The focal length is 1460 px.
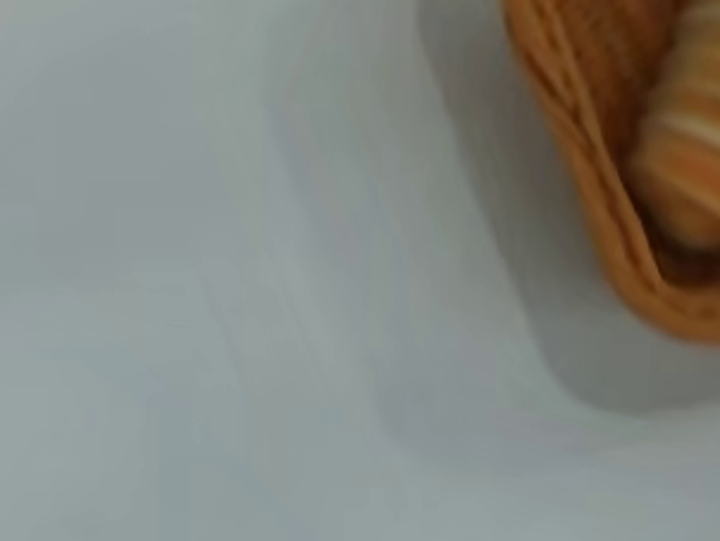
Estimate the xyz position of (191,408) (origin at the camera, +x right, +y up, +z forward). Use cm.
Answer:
(-6.1, -5.0, 52.5)

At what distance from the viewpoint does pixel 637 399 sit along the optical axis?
530mm

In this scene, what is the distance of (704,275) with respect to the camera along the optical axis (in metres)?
0.515

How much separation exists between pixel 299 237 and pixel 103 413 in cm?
9.7

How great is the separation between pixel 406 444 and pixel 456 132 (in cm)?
12.3

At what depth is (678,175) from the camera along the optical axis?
1.621 feet

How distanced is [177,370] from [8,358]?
0.061m

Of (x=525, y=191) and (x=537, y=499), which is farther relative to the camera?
(x=525, y=191)

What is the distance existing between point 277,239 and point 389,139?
0.058 meters

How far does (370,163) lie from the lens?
557mm

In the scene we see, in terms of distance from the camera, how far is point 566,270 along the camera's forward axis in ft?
1.789

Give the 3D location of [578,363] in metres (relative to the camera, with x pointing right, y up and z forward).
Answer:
(0.080, -0.034, 0.534)

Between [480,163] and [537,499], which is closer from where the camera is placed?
[537,499]

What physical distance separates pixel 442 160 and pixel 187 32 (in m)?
0.110

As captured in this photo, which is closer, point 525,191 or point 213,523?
point 213,523

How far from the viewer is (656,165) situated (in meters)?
0.498

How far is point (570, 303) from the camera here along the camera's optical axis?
541 millimetres

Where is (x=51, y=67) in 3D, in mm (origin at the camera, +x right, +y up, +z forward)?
(-117, 77, 565)

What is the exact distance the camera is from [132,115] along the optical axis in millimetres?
560

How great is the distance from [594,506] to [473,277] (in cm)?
9.6

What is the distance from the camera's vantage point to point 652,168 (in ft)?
1.635
